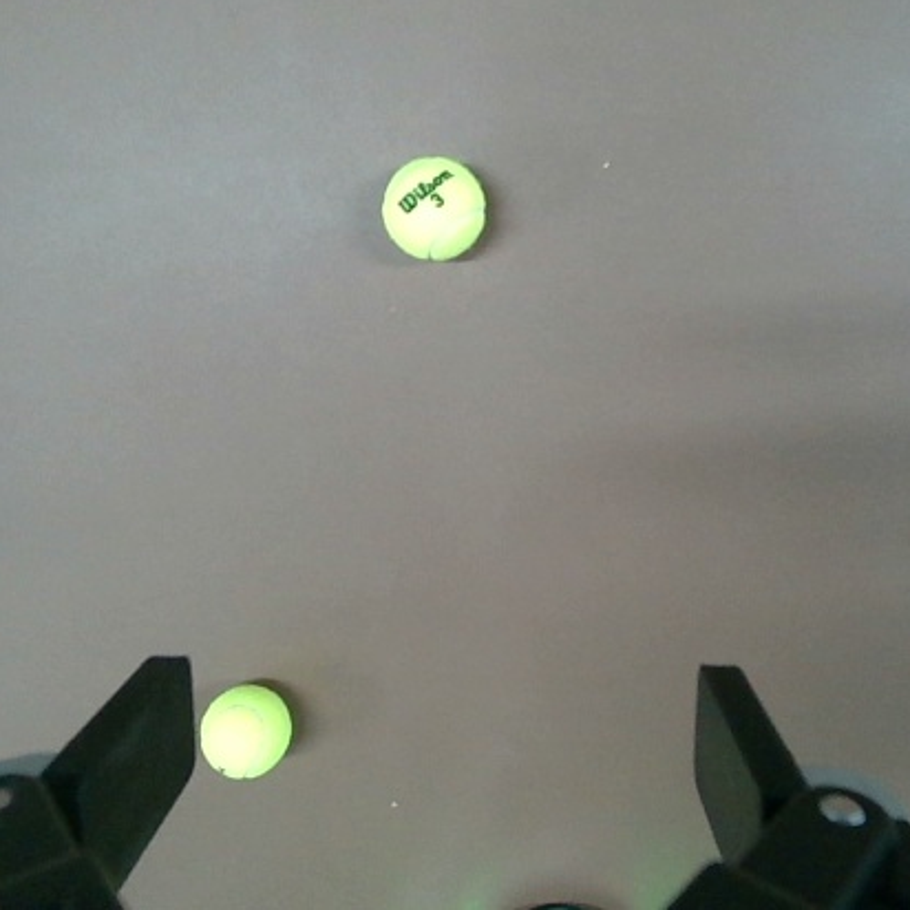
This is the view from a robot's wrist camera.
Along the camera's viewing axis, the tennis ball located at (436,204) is 22 in out.
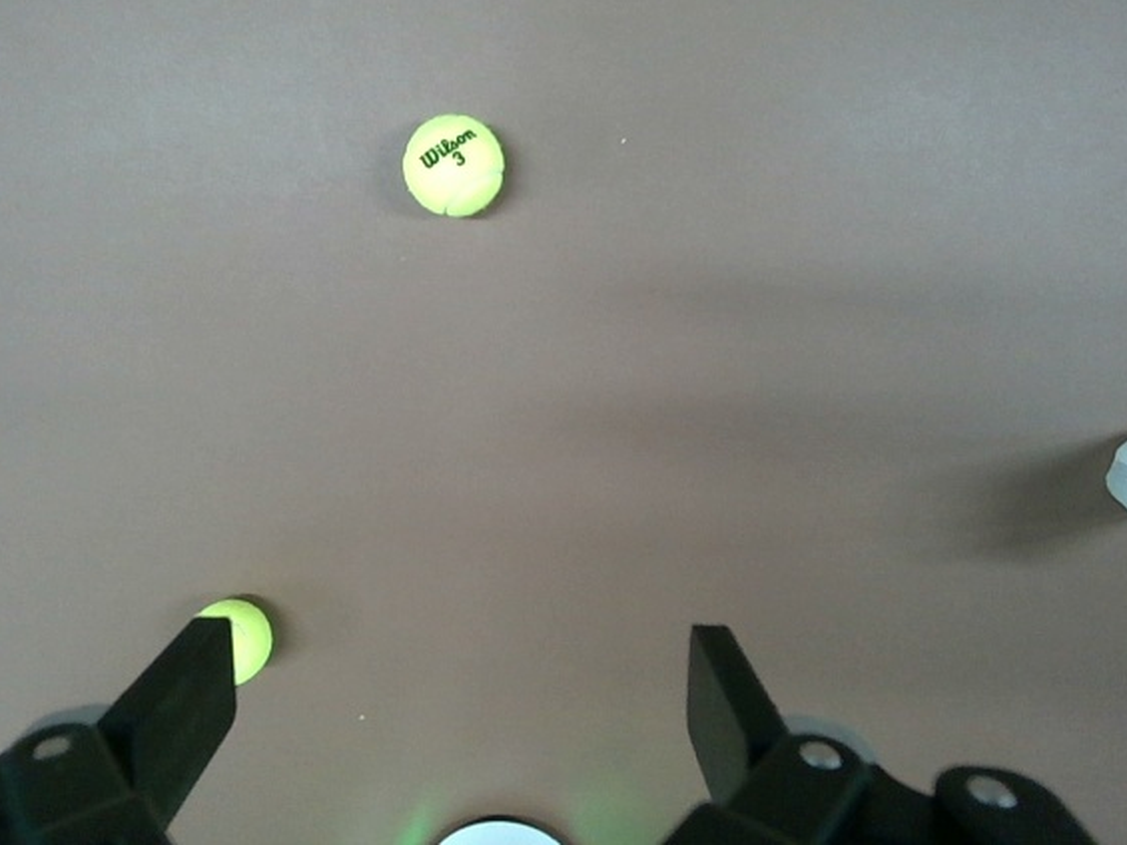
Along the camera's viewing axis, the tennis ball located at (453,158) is 20 in out.
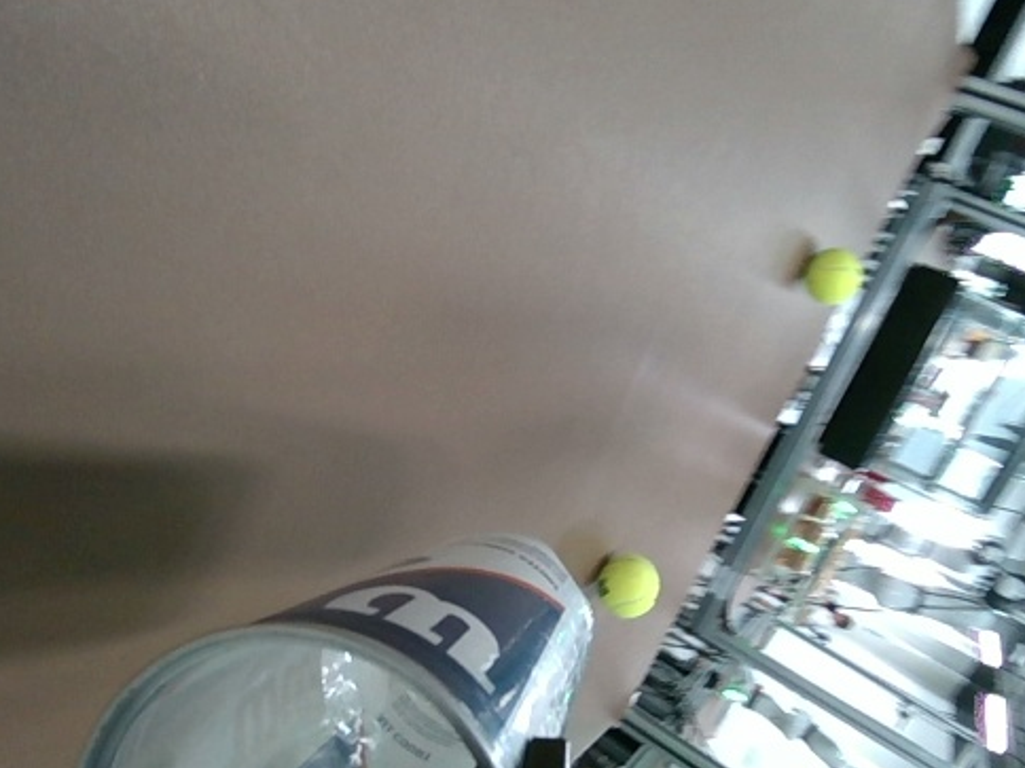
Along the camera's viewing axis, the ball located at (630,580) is 34 in out.
